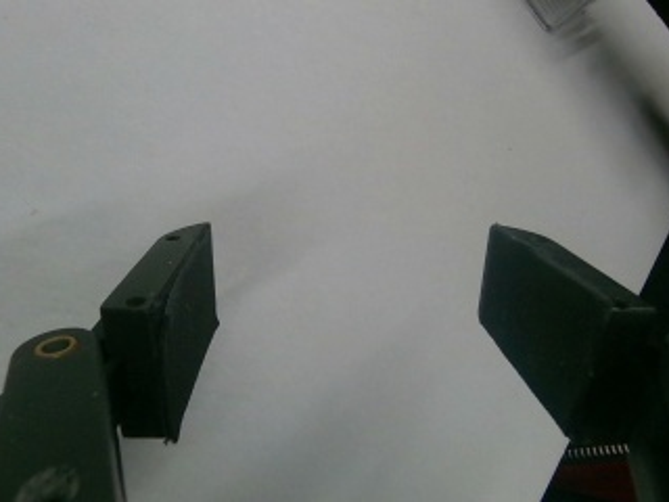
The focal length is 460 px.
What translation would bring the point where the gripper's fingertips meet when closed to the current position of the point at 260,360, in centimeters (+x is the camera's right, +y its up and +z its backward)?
(-2.6, -3.3, -3.1)

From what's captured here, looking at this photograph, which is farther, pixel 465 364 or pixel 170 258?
pixel 465 364

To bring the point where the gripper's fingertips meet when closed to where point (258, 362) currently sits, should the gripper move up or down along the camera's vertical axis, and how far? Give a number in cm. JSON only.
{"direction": "down", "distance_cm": 3.3}

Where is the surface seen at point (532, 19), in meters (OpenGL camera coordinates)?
(0.139, 0.163, -0.328)

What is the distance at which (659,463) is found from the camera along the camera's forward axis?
0.067m

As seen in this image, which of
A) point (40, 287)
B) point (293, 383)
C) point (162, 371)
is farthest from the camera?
point (293, 383)

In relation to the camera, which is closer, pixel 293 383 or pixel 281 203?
pixel 293 383

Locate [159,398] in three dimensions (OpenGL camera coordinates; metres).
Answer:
(-0.027, -0.023, -0.068)

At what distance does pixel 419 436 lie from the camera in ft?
0.541

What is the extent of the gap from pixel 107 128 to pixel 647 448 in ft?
0.508

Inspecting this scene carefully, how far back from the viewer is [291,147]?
178 mm

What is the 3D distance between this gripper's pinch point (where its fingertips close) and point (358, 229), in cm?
7.1

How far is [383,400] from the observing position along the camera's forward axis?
162 millimetres

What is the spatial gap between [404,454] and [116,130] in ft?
0.479

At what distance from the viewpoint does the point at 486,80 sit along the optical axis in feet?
0.882

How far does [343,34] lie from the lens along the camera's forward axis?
217mm

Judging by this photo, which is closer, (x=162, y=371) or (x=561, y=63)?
(x=162, y=371)

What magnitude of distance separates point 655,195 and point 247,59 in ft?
1.003

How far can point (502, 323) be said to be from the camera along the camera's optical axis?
10.1 cm

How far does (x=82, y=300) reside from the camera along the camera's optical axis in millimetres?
121

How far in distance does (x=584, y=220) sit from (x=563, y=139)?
56 mm

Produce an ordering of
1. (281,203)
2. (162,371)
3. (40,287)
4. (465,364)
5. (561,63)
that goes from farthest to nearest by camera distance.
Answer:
1. (561,63)
2. (465,364)
3. (281,203)
4. (40,287)
5. (162,371)

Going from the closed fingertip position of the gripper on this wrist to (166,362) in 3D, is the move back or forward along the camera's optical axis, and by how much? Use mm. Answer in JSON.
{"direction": "back", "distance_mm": 43}

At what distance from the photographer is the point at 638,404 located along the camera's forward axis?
0.075m

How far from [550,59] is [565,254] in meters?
0.286

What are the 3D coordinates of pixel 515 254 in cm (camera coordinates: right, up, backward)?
(3.7, -0.1, -9.6)

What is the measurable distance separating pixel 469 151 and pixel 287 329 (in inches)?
5.63
